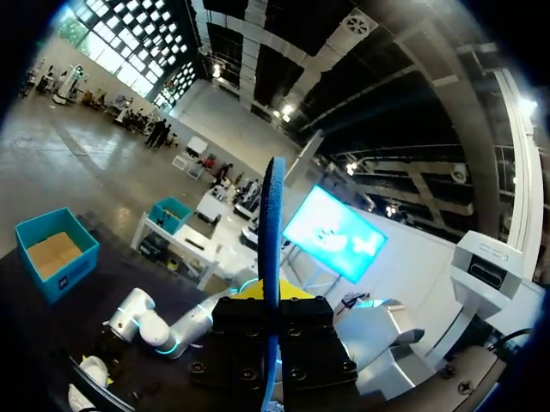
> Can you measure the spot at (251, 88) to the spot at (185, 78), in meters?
3.875
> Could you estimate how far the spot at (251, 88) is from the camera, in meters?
7.212
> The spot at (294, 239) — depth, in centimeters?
191.9
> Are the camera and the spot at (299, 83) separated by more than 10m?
No.
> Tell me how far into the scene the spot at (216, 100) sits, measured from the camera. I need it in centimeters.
761.3
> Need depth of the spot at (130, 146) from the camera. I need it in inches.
186.7
